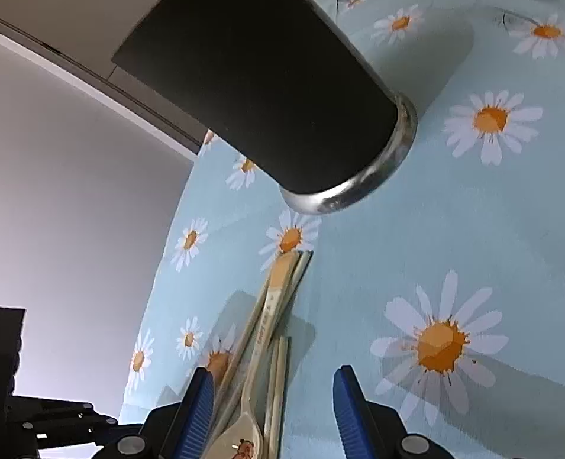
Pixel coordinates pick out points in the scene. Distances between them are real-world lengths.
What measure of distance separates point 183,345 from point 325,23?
25.8 centimetres

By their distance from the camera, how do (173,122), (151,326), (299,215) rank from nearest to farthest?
(299,215), (151,326), (173,122)

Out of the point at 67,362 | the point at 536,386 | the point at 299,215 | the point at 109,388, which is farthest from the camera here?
the point at 109,388

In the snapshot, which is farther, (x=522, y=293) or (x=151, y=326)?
(x=151, y=326)

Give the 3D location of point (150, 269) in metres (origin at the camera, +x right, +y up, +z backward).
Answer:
(-0.577, -0.164, -1.513)

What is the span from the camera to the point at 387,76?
272mm

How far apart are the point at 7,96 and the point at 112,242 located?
843mm

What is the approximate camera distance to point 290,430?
0.559 ft

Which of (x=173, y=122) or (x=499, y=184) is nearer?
(x=499, y=184)

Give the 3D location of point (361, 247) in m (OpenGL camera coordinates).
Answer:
(0.045, -0.010, -0.204)

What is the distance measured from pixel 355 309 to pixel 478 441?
0.094 m

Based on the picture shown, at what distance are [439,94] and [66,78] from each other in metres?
1.719

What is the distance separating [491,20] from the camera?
0.716ft

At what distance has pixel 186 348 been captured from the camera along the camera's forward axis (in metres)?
0.276

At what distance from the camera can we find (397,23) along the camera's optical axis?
30.7cm

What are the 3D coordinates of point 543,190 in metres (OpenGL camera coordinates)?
(0.124, 0.024, -0.140)

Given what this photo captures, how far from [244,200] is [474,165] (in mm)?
204

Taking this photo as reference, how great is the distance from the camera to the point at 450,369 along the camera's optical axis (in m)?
0.133

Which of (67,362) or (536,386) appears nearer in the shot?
(536,386)

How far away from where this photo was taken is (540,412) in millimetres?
97

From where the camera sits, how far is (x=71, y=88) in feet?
4.620

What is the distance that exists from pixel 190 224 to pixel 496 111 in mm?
310

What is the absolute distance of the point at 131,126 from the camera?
1.618 meters
